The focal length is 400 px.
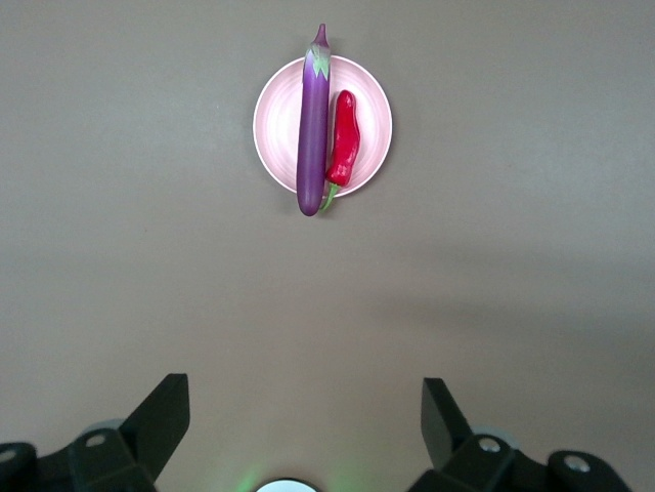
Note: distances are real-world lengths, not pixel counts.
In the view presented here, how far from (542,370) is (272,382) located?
1.452 ft

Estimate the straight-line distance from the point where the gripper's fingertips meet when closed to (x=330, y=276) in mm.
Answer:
464

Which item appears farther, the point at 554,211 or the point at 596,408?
the point at 596,408

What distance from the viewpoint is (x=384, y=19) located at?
559mm

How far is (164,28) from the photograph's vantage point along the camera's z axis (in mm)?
574

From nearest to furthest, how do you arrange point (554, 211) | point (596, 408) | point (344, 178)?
point (344, 178)
point (554, 211)
point (596, 408)

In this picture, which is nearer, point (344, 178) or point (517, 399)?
point (344, 178)

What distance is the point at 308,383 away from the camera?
26.06 inches

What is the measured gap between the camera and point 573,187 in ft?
1.92

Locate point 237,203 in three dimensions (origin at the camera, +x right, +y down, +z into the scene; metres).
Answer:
(-0.144, -0.072, 0.614)

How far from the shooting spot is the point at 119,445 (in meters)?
0.10

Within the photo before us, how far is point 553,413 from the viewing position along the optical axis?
649 millimetres

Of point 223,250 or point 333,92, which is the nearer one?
point 333,92

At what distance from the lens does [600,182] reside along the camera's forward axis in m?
0.58

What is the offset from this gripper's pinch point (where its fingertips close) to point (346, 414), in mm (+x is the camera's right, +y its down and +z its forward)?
(37, 215, 504)

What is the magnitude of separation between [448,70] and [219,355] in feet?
1.86

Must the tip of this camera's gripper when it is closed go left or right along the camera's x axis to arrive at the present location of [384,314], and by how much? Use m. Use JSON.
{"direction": "right", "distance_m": 0.096}

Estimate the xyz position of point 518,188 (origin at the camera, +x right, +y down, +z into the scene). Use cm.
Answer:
(28.0, -9.3, 58.9)

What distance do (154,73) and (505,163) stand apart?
538 mm

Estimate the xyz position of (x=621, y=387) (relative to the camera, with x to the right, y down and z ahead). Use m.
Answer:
(0.470, 0.222, 0.635)

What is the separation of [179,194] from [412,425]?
538mm

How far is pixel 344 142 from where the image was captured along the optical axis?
0.55 m

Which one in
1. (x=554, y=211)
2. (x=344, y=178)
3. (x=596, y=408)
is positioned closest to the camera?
(x=344, y=178)

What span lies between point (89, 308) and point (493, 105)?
2.341 ft

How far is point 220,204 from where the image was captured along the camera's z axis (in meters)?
0.62

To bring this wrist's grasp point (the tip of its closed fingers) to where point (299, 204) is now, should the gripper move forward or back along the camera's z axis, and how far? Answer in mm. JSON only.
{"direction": "forward", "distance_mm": 387}

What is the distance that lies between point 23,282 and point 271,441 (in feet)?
1.63
